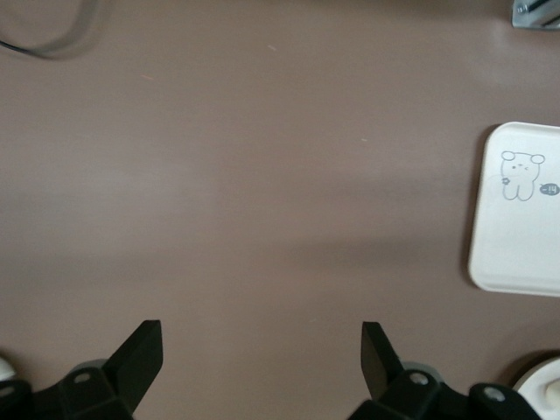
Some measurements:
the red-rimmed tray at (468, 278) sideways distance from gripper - Not in frame.
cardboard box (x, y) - Cardboard box not found.
